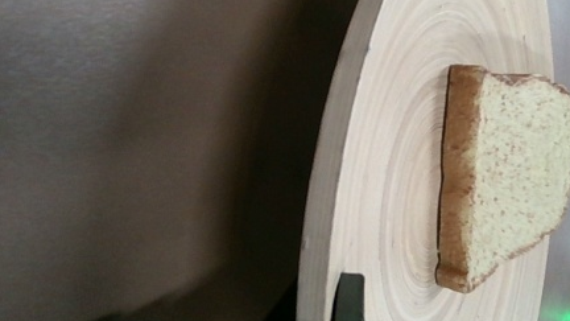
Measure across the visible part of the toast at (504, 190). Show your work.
Actual size ≈ 10.7 cm
Edges: (499, 265), (513, 74)
Size in the image = √((513 − 499)² + (265 − 74)²) = 192 px
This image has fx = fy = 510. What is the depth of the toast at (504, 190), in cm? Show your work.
Depth = focal length × actual size / size in the image = 510 × 10.7 / 192 = 28.4 cm
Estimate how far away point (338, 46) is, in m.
0.211
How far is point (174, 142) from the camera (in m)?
0.143
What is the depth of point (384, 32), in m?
0.173
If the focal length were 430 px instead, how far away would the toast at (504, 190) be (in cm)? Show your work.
Depth = focal length × actual size / size in the image = 430 × 10.7 / 192 = 24.0 cm
